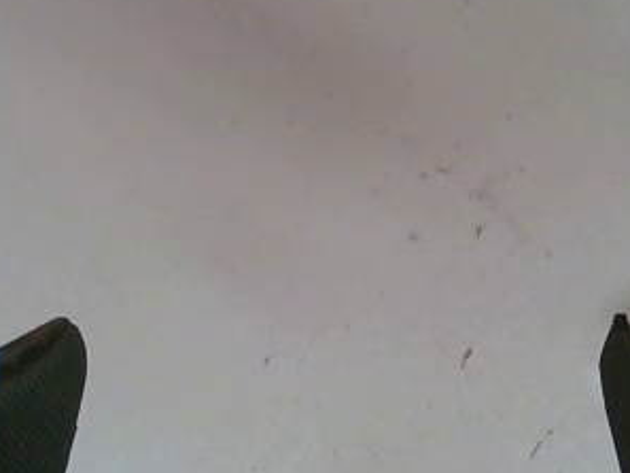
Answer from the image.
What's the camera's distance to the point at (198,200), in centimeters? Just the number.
38.7

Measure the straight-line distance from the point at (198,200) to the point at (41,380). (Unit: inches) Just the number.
10.2

